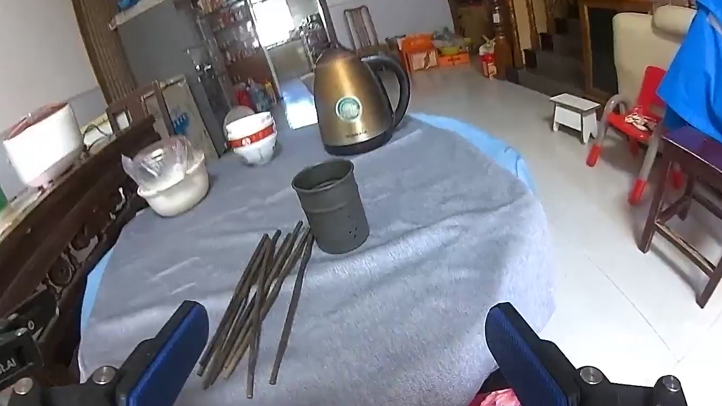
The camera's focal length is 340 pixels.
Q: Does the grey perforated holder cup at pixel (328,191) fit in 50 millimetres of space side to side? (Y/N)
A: N.
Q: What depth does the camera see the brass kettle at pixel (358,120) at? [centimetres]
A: Somewhere near 62 centimetres.
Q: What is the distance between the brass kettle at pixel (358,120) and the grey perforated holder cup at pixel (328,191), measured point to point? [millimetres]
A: I get 305 millimetres.
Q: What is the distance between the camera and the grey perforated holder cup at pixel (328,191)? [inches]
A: Estimated at 14 inches.
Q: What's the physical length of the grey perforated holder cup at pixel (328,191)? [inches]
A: Around 4 inches, longest side.
